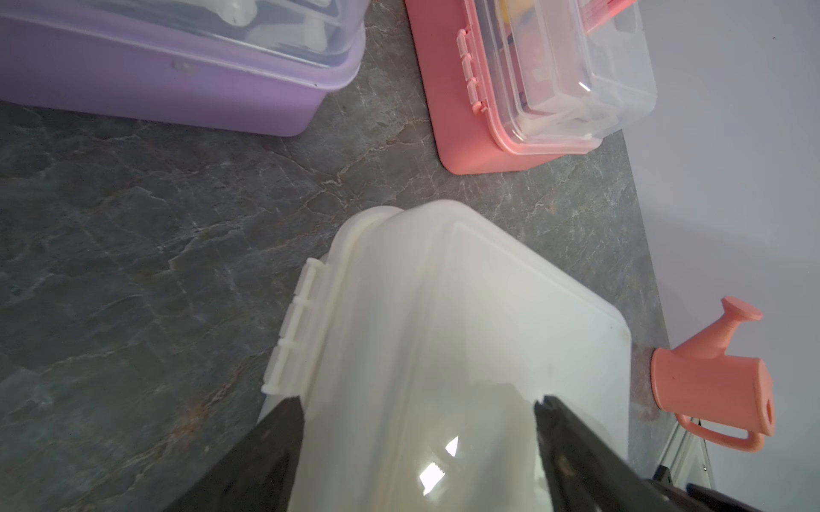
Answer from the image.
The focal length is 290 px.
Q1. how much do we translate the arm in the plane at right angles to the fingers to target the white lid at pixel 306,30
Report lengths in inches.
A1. Lining up the fingers on the white lid at pixel 306,30 means moving them 1.7 in to the left and 4.4 in up.

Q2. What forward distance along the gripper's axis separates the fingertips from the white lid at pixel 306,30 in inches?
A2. The forward offset of the white lid at pixel 306,30 from the gripper's fingertips along the gripper's axis is 3.2 in.

